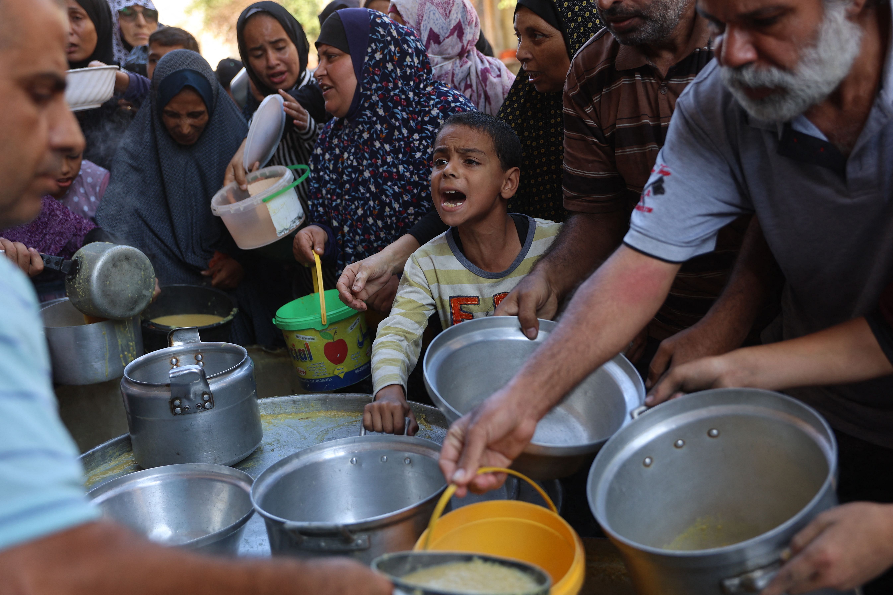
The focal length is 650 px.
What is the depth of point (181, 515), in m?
1.444
